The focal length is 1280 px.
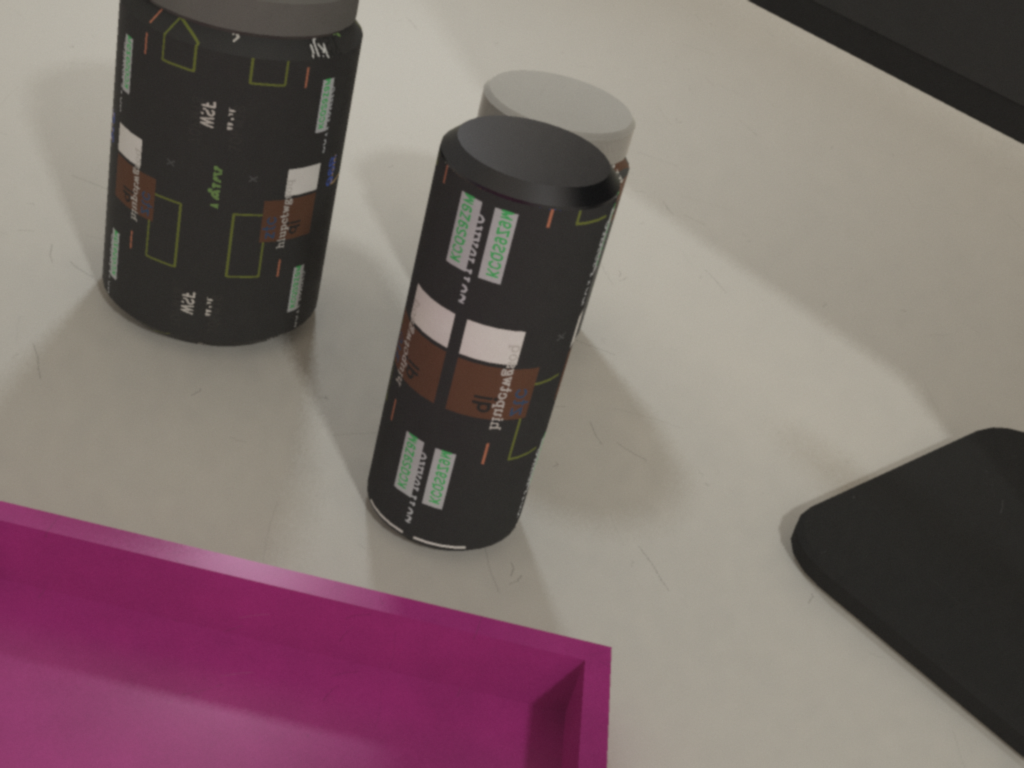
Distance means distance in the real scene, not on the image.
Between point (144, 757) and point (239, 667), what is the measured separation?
3.9 cm

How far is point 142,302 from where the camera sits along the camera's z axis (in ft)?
1.547

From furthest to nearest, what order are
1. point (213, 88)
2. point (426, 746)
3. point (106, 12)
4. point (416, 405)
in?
point (106, 12) > point (213, 88) > point (416, 405) > point (426, 746)

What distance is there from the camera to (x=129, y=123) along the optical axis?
1.449 feet

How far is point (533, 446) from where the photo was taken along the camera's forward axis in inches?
15.93

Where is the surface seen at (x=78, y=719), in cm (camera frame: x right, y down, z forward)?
(-11.1, 8.6, 32.9)

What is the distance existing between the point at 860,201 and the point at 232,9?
18.02 inches

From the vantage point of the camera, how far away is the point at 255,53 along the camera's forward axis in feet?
1.368

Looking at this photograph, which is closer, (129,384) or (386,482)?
(386,482)

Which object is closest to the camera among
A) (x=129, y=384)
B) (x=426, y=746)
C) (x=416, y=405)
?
(x=426, y=746)

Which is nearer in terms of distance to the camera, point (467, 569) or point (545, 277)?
point (545, 277)

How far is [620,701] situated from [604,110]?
9.14 inches

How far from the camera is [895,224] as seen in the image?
74.2 centimetres

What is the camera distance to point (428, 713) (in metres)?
0.357

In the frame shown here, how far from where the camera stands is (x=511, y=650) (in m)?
0.358

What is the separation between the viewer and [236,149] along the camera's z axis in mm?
434

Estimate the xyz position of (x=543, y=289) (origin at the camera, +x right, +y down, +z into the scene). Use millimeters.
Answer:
(9, -27, 362)

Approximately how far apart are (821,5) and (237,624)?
1.035 ft

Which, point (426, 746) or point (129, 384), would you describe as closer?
point (426, 746)

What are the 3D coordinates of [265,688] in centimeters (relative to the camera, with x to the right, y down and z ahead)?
(-6.8, 8.4, 35.1)

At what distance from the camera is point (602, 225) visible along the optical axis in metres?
0.363

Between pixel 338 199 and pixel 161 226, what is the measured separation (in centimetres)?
16.3
